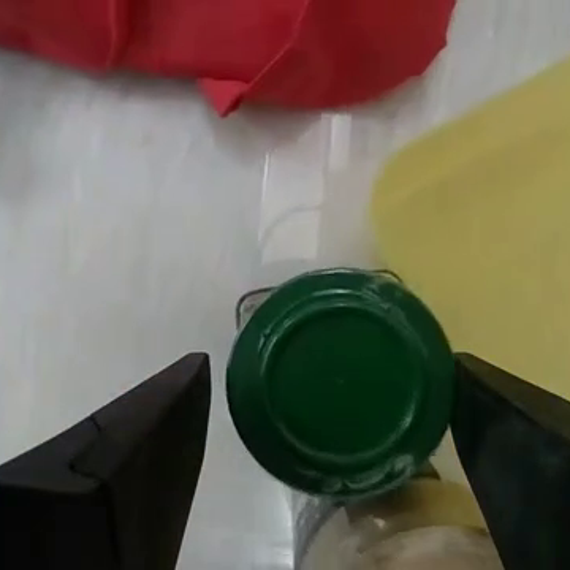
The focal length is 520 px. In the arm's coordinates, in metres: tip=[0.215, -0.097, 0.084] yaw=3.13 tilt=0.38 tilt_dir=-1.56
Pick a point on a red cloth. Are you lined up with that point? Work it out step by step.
Red cloth: pixel (281, 53)
Where the gripper would land: (334, 379)
Gap right in the picture ≈ -0.012 m
Gap up in the picture ≈ 0.095 m
Picture right, in the arm's axes = (cos(yaw), sin(yaw)) = (cos(3.13), sin(3.13)) = (-1.000, 0.012)
Picture up, in the arm's axes = (-sin(yaw), cos(yaw)) = (-0.012, -1.000)
Move = gap right · picture right + gap up · picture up = -0.012 · (-1.000, 0.012) + 0.095 · (-0.012, -1.000) = (0.011, -0.095) m
Goal = tip + move = (0.215, -0.097) + (0.011, -0.095) = (0.226, -0.192) m
Distance to move = √(0.011² + (-0.095)²) = 0.096 m
Lined up (within 0.02 m)? 0.096 ≥ 0.02, so no
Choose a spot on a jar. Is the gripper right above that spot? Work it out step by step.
Jar: pixel (341, 366)
Where the gripper would land: (334, 379)
Gap right in the picture ≈ 0.001 m
Gap up in the picture ≈ 0.004 m
Picture right, in the arm's axes = (cos(yaw), sin(yaw)) = (cos(3.13), sin(3.13)) = (-1.000, 0.012)
Picture up, in the arm's axes = (-sin(yaw), cos(yaw)) = (-0.012, -1.000)
Move = gap right · picture right + gap up · picture up = 0.001 · (-1.000, 0.012) + 0.004 · (-0.012, -1.000) = (-0.001, -0.004) m
Goal = tip + move = (0.215, -0.097) + (-0.001, -0.004) = (0.214, -0.101) m
Distance to move = √((-0.001)² + (-0.004)²) = 0.004 m
Lined up (within 0.02 m)? 0.004 < 0.02, so yes
